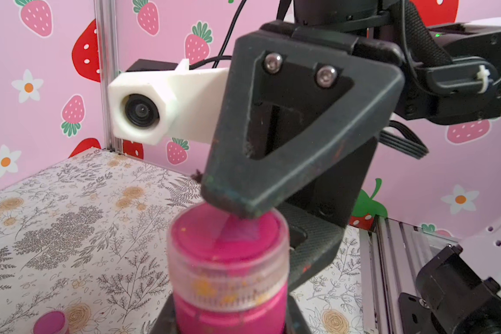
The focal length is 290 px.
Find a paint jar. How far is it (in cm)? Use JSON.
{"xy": [228, 255], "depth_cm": 6.6}
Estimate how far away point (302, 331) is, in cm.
7.3
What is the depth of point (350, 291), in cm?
44.8
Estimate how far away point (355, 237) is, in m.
0.562
